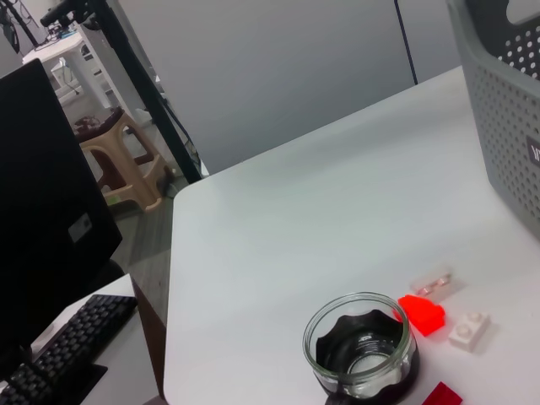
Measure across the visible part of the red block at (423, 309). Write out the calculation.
Real size ≈ 3.0 cm
Edge pixels: (415, 296), (435, 329)
Apparent size = √((435 − 415)² + (329 − 296)²) = 39 px
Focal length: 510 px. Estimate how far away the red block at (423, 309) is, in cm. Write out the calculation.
Distance = focal length × real size ÷ apparent size = 510 × 3.0 ÷ 39 = 39.2 cm
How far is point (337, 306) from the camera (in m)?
0.391
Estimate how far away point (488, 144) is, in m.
0.436
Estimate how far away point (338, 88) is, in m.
0.856
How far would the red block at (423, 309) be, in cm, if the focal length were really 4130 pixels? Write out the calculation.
Distance = focal length × real size ÷ apparent size = 4130 × 3.0 ÷ 39 = 317.7 cm
